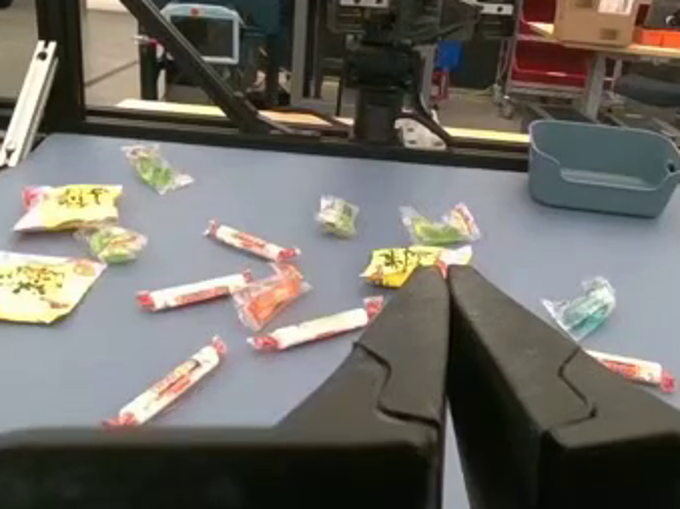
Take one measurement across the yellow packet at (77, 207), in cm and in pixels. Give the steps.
Physical size ≈ 7.1 cm
Opposite edges: (25, 207), (115, 207)
Size in the image = 115 − 25 = 90 px
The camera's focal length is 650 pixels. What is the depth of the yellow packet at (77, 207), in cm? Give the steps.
Distance from the camera = focal length × physical size ÷ size in the image = 650 × 7.1 ÷ 90 = 51.3 cm
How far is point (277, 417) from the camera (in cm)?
33.8
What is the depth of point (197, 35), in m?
2.61
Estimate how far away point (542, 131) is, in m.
0.69
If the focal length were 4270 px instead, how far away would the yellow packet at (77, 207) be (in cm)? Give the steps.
Distance from the camera = focal length × physical size ÷ size in the image = 4270 × 7.1 ÷ 90 = 336.9 cm
